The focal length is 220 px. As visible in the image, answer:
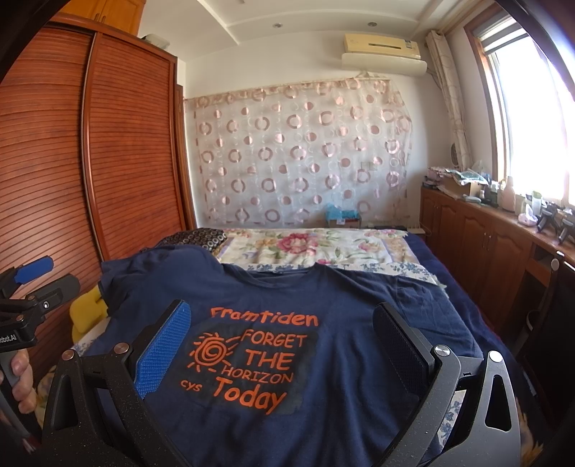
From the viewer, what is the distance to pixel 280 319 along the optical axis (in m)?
0.338

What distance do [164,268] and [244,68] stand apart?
2316 mm

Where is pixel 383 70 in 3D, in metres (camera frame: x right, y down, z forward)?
(1.008, -1.652, 1.541)

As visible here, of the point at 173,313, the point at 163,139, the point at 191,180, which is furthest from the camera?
the point at 191,180

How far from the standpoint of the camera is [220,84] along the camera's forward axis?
6.192 feet

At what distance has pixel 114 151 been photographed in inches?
30.10

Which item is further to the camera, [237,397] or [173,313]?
[237,397]

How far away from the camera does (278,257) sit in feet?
3.905

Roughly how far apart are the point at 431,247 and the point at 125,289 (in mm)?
2245

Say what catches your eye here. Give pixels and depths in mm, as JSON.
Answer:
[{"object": "T-shirt", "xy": [288, 323], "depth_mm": 328}]

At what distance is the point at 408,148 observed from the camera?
5.862 feet

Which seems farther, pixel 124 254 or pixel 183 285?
pixel 124 254

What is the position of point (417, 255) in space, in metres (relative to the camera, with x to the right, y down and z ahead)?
(0.739, 0.096, 1.048)

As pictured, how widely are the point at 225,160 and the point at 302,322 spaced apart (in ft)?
7.015

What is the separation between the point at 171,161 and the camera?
1240 mm

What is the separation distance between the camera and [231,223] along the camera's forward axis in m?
2.375

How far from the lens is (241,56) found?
175.2 centimetres

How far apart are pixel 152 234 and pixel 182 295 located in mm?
900
